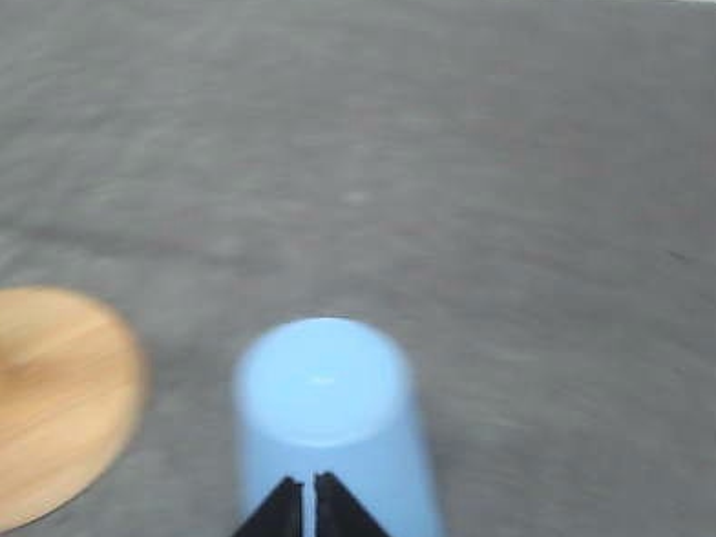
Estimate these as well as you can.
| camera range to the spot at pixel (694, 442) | 15 in |
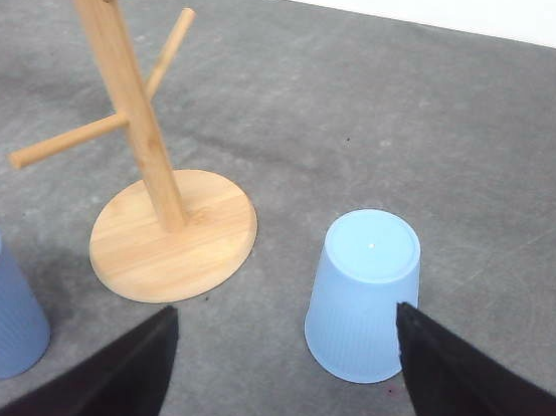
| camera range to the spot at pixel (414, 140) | 20 in |
